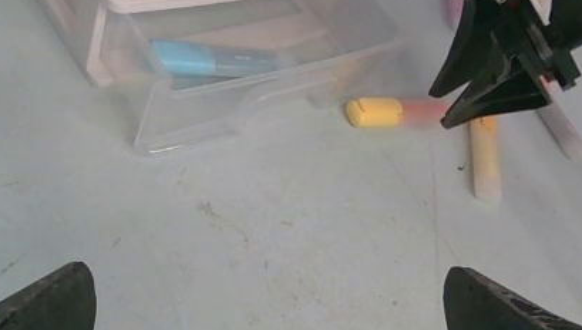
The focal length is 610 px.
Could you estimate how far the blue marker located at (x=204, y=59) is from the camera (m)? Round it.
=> 0.43 meters.
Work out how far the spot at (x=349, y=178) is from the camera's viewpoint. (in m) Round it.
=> 0.46 meters.
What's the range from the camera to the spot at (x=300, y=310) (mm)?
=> 374 millimeters.
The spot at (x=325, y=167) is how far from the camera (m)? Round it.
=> 0.45 meters.
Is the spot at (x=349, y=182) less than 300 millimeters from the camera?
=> No.
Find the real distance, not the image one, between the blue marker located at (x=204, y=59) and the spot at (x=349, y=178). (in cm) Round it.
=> 14 centimeters.
